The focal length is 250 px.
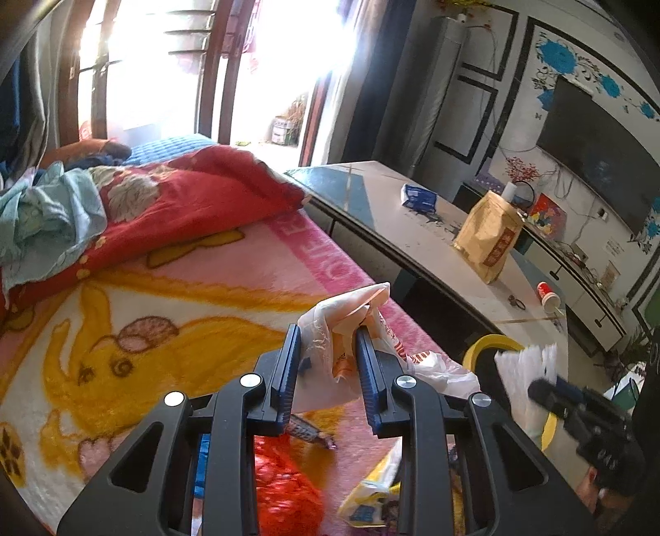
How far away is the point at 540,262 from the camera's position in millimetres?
1405

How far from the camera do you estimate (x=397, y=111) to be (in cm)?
177.3

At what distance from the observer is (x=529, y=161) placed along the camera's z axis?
57.60 inches

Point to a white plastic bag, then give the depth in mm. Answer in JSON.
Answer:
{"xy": [330, 330], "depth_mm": 113}

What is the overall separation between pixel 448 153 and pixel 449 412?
8.163ft

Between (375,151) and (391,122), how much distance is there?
1.001ft

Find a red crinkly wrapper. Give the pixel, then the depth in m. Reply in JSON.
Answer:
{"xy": [284, 486], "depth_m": 0.127}

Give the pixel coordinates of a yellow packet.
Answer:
(371, 499)

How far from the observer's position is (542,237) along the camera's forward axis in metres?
1.390

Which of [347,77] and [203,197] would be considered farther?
[347,77]

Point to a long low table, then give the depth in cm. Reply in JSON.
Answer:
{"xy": [412, 231], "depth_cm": 83.0}

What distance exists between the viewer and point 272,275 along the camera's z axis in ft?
1.117

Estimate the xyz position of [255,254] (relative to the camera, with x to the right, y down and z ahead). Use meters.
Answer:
(-0.107, -0.025, 0.365)

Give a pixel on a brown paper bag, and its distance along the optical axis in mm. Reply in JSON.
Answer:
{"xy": [491, 239], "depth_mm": 655}

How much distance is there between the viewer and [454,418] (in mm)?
63

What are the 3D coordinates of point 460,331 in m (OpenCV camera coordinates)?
(0.385, 0.177, 0.654)

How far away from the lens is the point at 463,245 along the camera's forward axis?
2.528 feet

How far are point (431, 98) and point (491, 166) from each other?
0.782 meters

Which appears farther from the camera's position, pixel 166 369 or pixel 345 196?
pixel 345 196

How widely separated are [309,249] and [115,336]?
30.9cm

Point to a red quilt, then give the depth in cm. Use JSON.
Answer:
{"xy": [198, 198], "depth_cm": 36.3}

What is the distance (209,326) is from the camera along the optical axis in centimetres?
26.0

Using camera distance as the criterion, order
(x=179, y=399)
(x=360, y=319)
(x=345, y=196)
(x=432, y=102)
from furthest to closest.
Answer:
(x=432, y=102)
(x=345, y=196)
(x=360, y=319)
(x=179, y=399)
